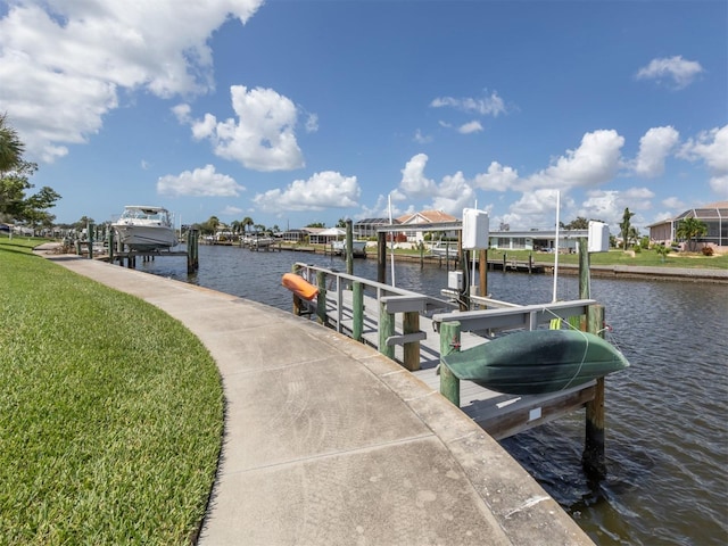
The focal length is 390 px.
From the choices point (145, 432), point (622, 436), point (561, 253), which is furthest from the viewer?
point (561, 253)

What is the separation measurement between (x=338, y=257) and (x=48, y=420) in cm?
6149

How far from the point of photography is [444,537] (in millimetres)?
2244

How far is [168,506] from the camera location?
2408mm

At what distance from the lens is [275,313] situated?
27.5 feet

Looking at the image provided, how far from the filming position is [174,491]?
2531mm

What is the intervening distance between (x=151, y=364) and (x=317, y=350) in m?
2.14

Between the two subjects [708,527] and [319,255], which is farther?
[319,255]

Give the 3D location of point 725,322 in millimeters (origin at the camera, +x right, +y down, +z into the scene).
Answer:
(14334, 1964, 15492)

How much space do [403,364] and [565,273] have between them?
33.9m

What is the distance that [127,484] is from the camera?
2568 millimetres

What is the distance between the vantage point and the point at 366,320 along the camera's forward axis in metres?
8.77

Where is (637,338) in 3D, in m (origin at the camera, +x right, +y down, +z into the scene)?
(9.14, 2.18, 13.04)

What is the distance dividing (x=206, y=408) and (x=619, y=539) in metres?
4.71

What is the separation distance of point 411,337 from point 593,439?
10.1 feet

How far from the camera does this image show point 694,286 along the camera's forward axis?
26.2 meters

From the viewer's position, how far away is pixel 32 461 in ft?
8.83

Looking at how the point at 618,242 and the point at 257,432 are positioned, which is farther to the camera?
the point at 618,242

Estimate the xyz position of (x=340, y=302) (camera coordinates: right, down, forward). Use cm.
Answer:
(-51, 63, 850)

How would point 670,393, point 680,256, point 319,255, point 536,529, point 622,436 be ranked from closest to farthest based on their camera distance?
point 536,529 → point 622,436 → point 670,393 → point 680,256 → point 319,255

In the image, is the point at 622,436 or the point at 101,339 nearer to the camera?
the point at 101,339

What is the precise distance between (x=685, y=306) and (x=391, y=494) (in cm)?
2256

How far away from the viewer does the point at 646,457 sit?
5938 millimetres
